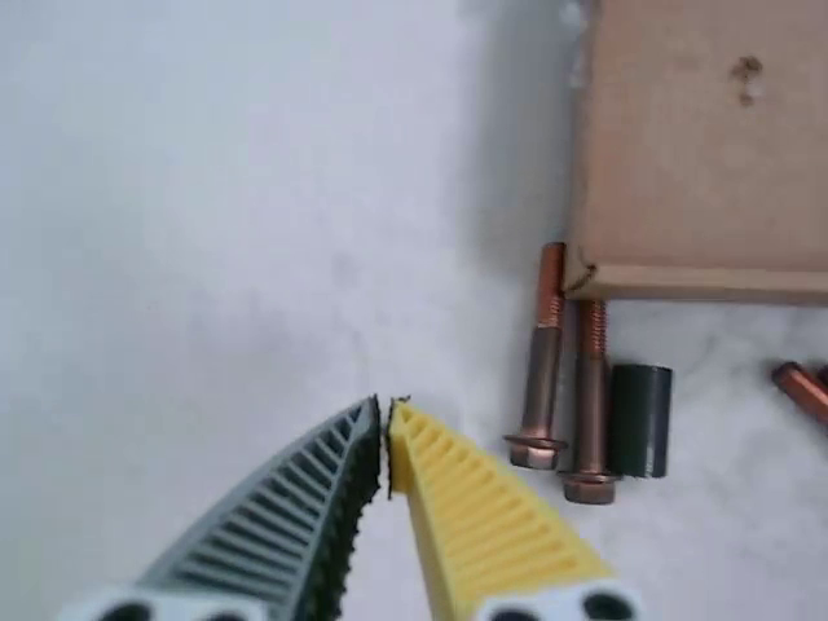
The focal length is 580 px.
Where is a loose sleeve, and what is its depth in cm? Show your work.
Location: (639, 421)
Opposite edges: (635, 476), (642, 364)
Size in the image = √((642 - 635)² + (476 - 364)²) = 112 px
Physical size ≈ 3.4 cm
Depth = focal length × physical size / size in the image = 580 × 3.4 / 112 = 17.6 cm
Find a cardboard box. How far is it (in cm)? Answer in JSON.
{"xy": [700, 278], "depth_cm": 15.6}
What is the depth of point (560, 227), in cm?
21.0
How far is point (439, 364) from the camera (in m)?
0.21
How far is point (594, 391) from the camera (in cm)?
18.7
